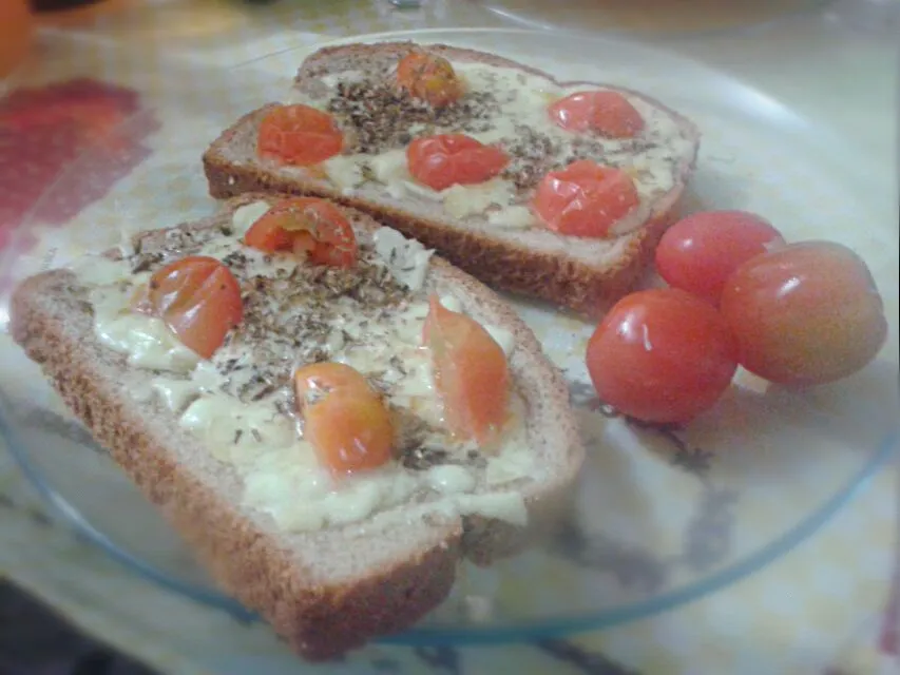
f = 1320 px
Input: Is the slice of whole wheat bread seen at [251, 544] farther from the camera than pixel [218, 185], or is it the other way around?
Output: pixel [218, 185]
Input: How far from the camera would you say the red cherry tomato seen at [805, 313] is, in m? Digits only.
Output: 0.260
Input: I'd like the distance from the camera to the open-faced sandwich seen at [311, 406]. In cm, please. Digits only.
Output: 24.7
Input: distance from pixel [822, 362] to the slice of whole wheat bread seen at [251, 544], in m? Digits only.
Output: 0.118
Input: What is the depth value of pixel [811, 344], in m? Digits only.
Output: 0.262
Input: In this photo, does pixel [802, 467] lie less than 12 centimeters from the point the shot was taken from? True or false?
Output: False
